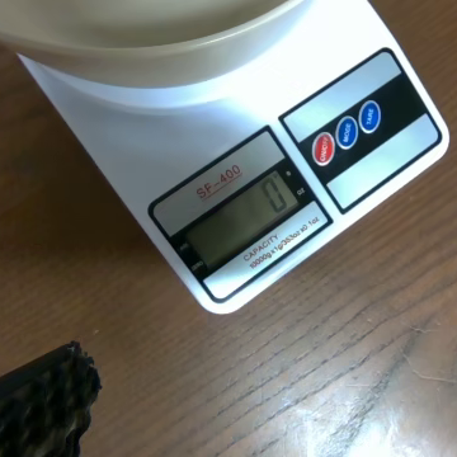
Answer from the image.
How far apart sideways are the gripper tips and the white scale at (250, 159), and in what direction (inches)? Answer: 0.7 inches left
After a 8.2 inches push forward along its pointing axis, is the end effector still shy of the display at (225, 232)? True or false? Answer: False
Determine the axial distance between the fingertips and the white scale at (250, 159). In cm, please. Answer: 11.4 centimeters
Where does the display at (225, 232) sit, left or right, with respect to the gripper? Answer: Left
